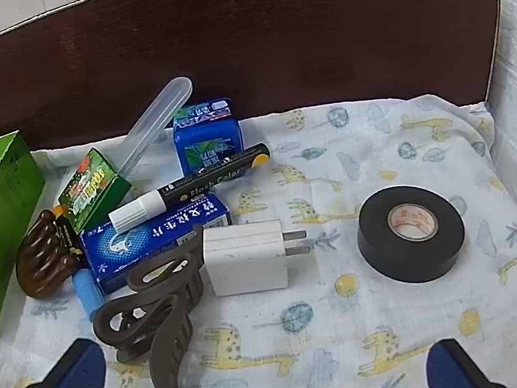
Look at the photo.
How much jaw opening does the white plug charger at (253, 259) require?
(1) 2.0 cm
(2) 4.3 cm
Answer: 2
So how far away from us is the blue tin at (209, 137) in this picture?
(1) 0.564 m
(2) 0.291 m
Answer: 2
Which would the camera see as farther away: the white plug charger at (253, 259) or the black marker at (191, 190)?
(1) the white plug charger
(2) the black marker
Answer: 2
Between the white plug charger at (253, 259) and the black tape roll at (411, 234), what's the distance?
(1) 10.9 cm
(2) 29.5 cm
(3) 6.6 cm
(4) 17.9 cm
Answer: 1
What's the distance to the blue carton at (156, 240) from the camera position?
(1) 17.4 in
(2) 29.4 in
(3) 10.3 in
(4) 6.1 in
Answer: 3
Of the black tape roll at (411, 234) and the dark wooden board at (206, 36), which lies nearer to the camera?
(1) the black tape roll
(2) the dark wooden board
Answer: 1
